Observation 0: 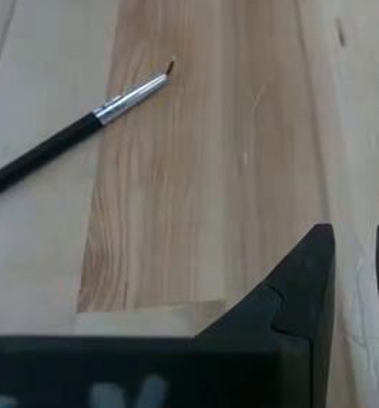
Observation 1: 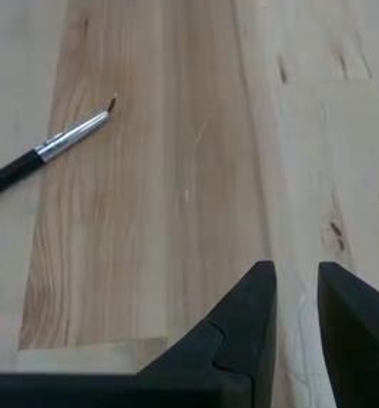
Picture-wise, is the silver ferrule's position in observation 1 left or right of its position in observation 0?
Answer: left
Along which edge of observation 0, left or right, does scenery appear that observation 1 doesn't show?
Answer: left
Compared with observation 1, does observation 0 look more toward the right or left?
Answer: left
